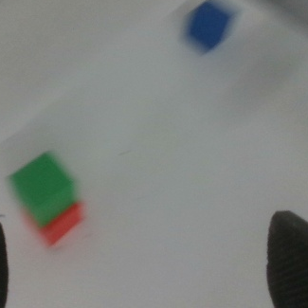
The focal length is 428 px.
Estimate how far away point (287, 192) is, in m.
0.555
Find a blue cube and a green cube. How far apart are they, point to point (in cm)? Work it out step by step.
Blue cube: pixel (207, 22), depth ≈ 63.8 cm
Green cube: pixel (43, 187), depth ≈ 42.8 cm
Difference in the image plane ≈ 30.1 cm
Depth difference = 63.8 - 42.8 = 21.0 cm
Total distance = √(difference in the image plane² + depth difference²) = √(30.1² + 21.0²) = 36.7 cm
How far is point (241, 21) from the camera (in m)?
0.714
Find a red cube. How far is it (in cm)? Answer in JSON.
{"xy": [64, 223], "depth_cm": 48.2}
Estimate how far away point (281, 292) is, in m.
0.110
